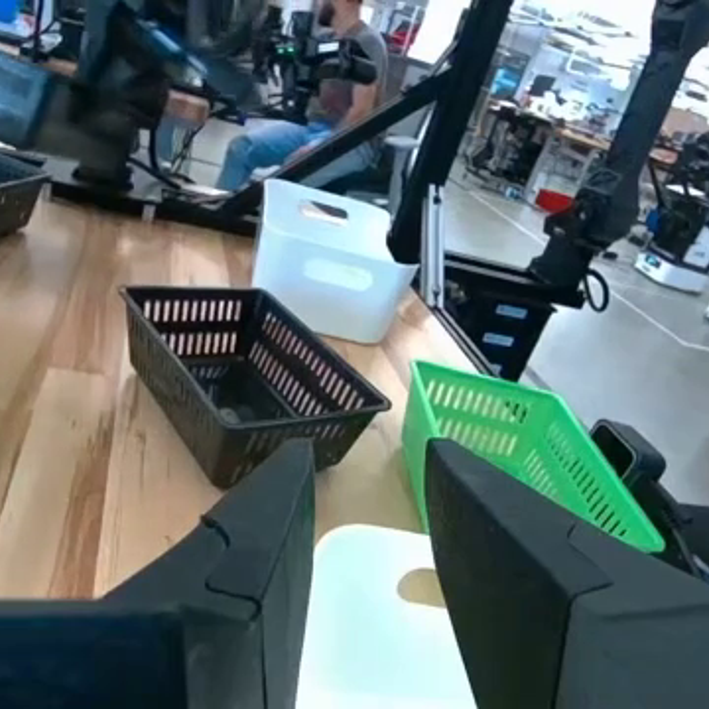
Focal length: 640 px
Operator: what's the side-to-side gap from the fingers to the black basket at <251, 385>
(Unit: centimeters) Answer in a sentence.
Robot: I need to move sideways to line up with the black basket at <251, 385>, and the move is 6.2 cm to the left.
Operator: What's the along-axis gap between the gripper tips and the black basket at <251, 385>? (Unit: centimeters) Answer in a sentence.
Robot: Moving straight along its axis, the tool tip reaches the level of the black basket at <251, 385> after 33.4 cm.
